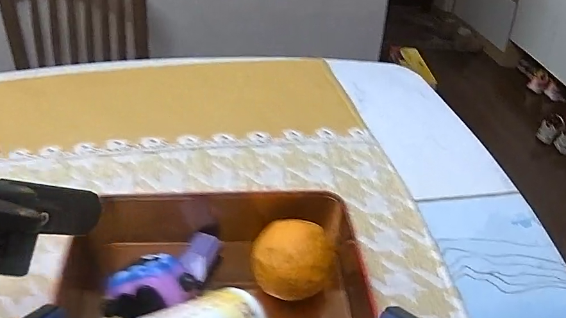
Is the orange round fruit @ (x=293, y=252) more than 3 cm in width? Answer yes or no.
Yes.
Estimate the camera's range to the orange round fruit @ (x=293, y=252).
It's about 29.4 cm away.
